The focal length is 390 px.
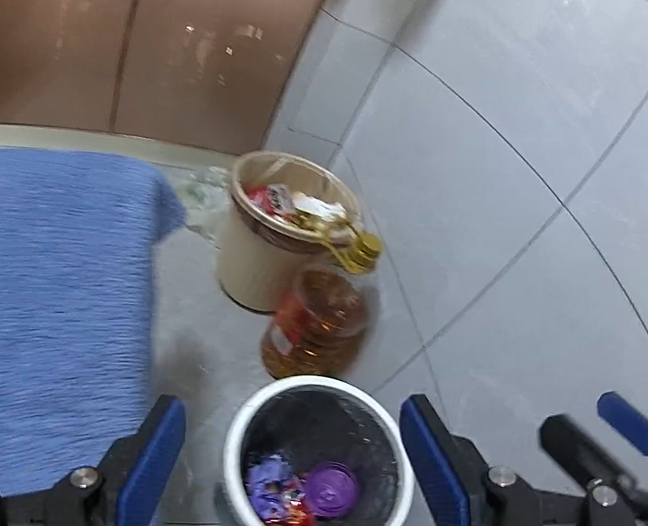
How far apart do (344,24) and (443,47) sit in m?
0.241

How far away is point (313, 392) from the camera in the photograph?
1.596 ft

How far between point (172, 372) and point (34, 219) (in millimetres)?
510

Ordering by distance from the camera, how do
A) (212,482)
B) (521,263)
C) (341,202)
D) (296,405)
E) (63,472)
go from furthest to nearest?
(341,202) > (212,482) > (296,405) > (521,263) > (63,472)

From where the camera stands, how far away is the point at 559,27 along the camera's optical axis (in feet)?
1.225

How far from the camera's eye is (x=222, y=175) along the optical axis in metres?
1.042

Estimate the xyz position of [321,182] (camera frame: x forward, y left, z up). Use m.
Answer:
(0.860, 0.004, 0.183)

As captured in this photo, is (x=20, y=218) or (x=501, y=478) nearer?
(x=501, y=478)

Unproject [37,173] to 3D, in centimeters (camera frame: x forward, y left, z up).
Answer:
(26.5, 25.1, 8.7)

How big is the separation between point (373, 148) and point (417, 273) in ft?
1.086

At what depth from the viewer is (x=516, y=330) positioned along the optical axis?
41.7 cm

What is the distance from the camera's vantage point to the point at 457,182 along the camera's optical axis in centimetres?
55.4

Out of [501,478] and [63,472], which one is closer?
[501,478]

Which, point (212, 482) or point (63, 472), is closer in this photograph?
point (63, 472)

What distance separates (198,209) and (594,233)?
2.921 feet

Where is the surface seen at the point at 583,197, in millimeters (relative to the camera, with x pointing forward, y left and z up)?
(352, -290, 79)

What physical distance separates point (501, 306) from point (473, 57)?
404mm

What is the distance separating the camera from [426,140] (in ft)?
2.085

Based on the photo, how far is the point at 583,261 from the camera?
345 millimetres

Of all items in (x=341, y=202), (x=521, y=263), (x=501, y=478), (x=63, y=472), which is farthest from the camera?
(x=341, y=202)

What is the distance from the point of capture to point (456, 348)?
0.503 metres

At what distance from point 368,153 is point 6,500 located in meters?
0.841

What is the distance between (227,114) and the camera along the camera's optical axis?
1.009m
